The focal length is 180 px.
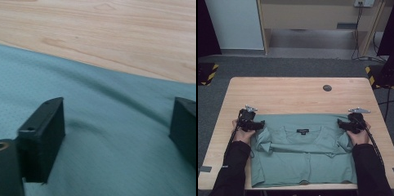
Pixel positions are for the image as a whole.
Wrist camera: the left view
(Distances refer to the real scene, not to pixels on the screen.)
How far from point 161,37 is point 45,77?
0.325ft

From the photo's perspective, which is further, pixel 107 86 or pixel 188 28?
pixel 188 28

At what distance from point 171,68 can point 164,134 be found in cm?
5.2

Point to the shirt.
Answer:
(87, 116)

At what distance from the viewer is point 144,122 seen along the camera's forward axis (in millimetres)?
109

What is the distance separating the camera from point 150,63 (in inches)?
5.24

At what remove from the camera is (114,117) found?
113 millimetres

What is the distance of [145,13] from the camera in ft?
0.54

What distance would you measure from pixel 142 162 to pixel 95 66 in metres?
0.07

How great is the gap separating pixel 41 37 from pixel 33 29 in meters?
0.01

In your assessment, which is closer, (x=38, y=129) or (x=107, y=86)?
(x=38, y=129)

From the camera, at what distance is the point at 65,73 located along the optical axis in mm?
132

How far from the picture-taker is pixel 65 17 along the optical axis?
0.545ft

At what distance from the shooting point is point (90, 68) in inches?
5.24

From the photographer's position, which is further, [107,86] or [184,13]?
[184,13]

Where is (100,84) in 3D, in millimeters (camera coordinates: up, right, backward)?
(9, 2, -126)

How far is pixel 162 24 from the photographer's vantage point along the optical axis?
0.505ft

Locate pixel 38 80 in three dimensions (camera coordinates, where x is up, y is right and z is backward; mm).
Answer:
(13, -43, -131)
